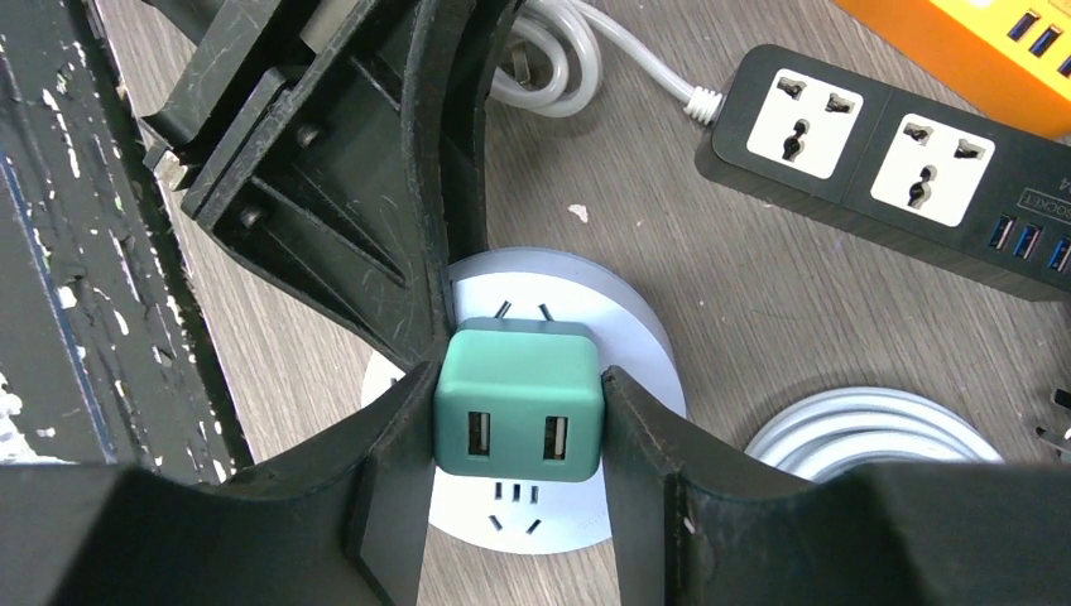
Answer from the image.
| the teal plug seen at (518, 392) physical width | 3.8 cm |
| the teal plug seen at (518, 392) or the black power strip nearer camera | the teal plug |
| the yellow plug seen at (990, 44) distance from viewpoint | 20.1 cm |
